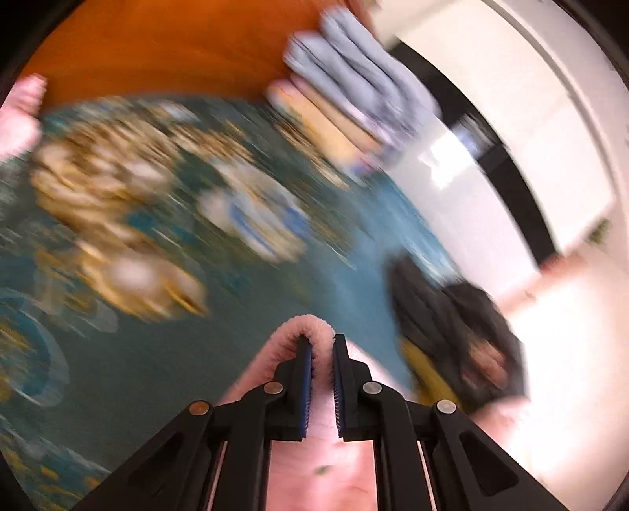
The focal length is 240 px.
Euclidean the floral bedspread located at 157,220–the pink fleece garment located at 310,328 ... 170 mm
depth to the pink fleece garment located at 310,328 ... 113 mm
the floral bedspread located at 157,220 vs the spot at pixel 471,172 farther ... The spot at pixel 471,172
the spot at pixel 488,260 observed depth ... 1117 mm
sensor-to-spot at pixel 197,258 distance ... 188 mm
